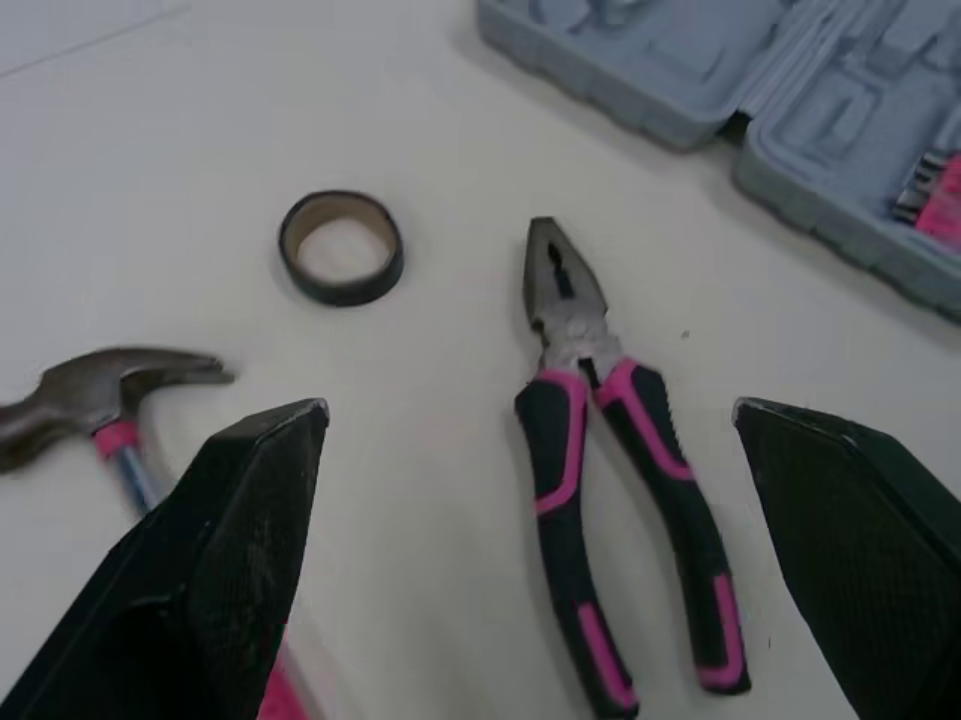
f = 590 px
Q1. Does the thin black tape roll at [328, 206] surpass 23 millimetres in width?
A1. yes

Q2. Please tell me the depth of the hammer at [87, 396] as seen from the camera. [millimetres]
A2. 171 millimetres

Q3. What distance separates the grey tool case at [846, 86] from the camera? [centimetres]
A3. 24.1 centimetres

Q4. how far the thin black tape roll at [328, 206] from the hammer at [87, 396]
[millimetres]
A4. 100 millimetres

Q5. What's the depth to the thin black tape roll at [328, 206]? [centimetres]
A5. 21.6 centimetres

